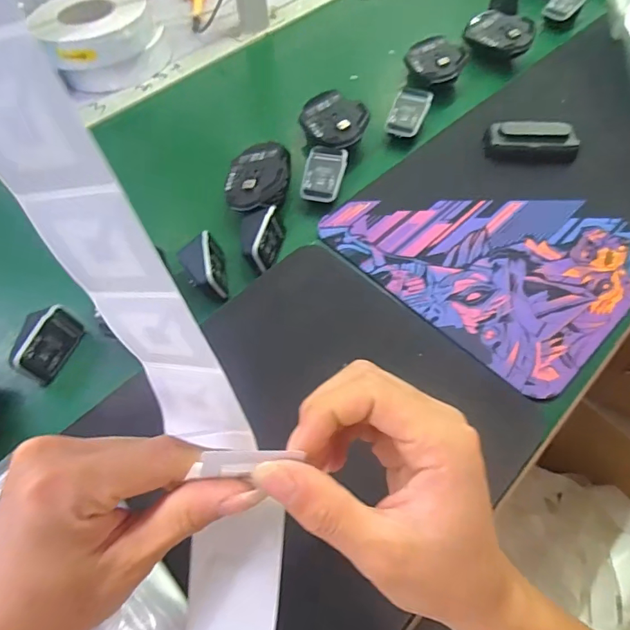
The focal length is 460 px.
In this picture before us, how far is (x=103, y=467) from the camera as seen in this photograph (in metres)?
0.180

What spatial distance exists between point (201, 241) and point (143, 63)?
1.331ft

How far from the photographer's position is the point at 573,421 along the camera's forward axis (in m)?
0.730

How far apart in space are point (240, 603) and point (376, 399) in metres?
0.123

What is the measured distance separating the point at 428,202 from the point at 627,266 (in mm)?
215

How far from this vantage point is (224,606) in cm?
22.3

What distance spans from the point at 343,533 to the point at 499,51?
73.8 cm

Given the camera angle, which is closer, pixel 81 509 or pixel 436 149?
pixel 81 509

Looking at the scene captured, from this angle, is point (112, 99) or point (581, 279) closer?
point (581, 279)

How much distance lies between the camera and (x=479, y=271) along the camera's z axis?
1.576 ft

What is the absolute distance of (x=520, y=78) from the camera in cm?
62.1

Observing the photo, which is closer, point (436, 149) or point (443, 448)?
point (443, 448)

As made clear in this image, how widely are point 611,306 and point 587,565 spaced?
49.3 centimetres

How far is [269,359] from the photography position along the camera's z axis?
0.396 meters

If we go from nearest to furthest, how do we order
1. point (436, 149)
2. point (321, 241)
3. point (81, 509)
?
point (81, 509) < point (321, 241) < point (436, 149)

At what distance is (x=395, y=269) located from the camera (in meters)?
0.485

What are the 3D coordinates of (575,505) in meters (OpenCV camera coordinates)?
(0.441, 0.322, 0.783)

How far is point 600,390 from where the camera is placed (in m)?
0.911

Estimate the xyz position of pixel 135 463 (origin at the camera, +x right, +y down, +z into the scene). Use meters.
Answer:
(-0.071, 0.059, 0.186)

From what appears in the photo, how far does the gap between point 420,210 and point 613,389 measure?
0.642 metres

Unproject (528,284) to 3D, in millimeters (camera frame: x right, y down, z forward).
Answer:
(217, -31, 470)

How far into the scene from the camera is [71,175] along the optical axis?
0.461ft

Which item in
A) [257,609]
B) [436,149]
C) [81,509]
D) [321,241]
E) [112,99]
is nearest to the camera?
[81,509]
